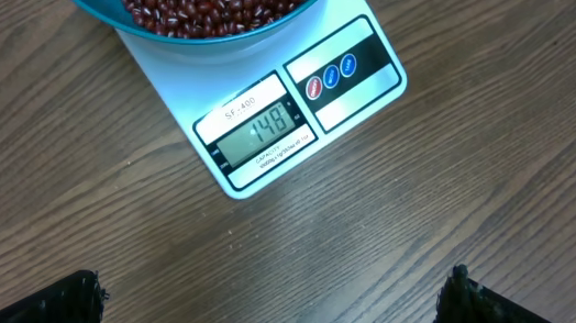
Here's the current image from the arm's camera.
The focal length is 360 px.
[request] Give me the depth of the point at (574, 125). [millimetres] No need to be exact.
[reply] about 288 mm
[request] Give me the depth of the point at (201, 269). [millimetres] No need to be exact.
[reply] about 258 mm
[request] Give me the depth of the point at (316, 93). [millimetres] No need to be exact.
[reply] about 249 mm
